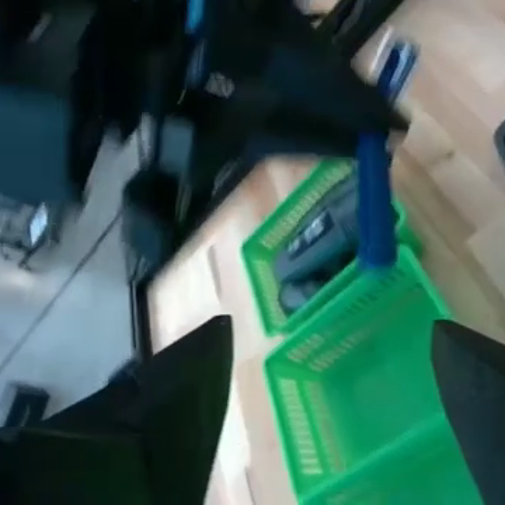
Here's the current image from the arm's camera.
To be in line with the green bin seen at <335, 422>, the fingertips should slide 2.4 cm to the right.
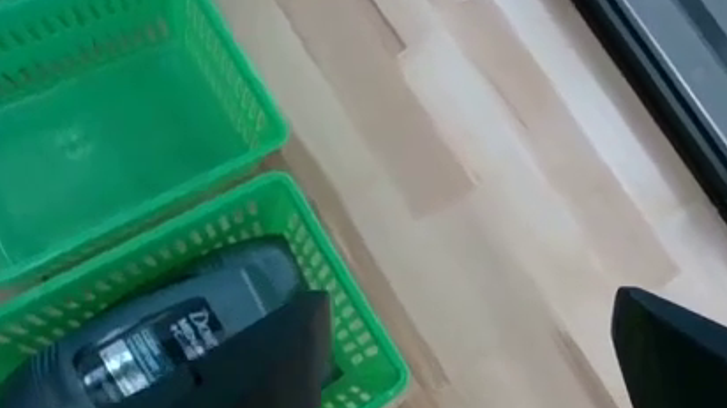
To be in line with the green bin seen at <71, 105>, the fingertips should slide 19.5 cm to the left.
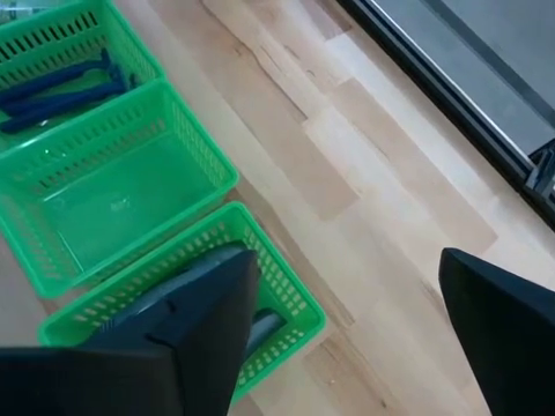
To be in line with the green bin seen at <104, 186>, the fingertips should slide 19.6 cm to the left.
